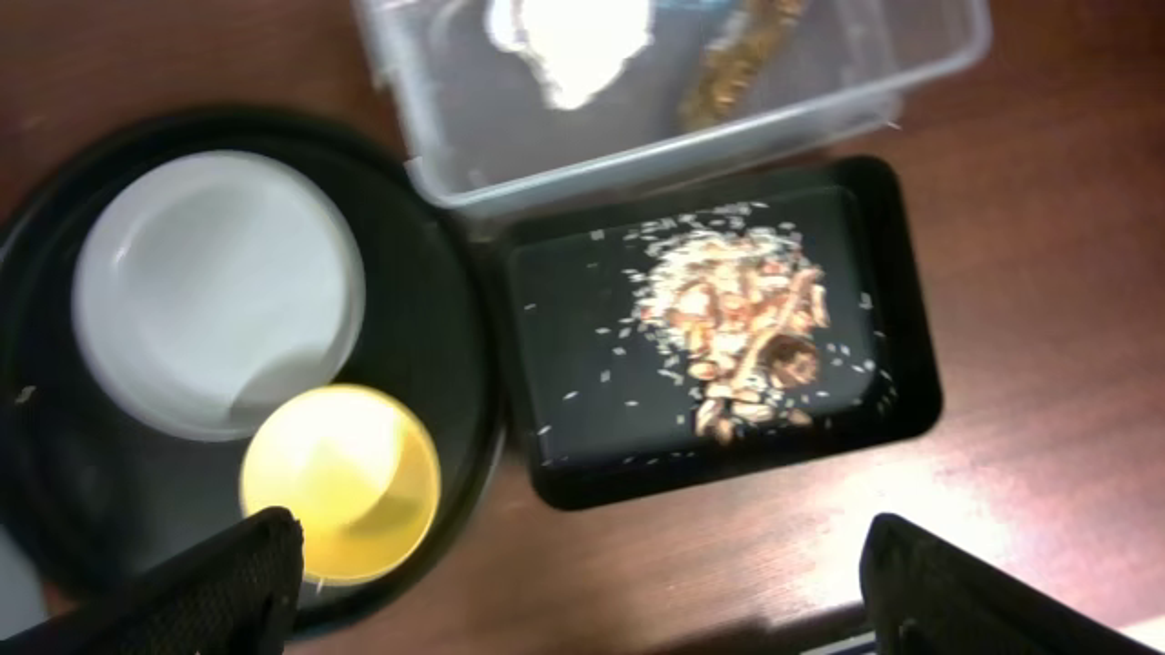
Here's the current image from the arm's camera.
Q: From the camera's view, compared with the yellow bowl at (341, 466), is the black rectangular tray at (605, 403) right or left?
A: right
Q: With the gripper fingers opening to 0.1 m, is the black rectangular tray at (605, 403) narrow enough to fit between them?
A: No.
